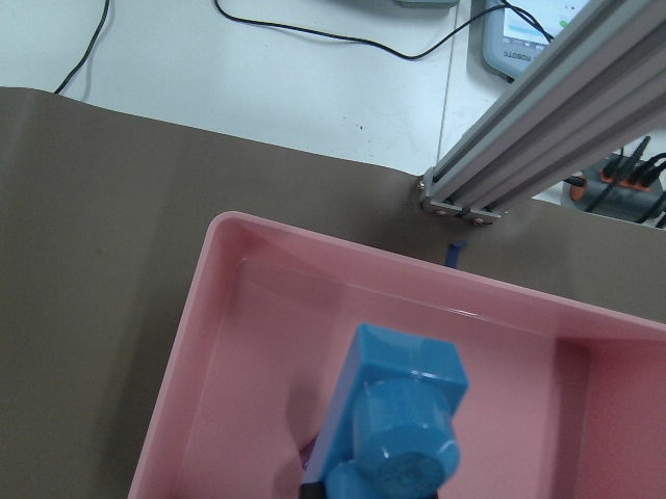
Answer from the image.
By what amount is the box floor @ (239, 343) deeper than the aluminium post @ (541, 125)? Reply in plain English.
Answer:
It's 11.7 centimetres deeper.
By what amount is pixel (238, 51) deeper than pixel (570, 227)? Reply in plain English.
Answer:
It's 11.5 centimetres deeper.
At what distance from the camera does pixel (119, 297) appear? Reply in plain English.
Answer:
37.2 centimetres from the camera.
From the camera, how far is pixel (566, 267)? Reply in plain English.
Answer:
The depth is 42.2 centimetres.
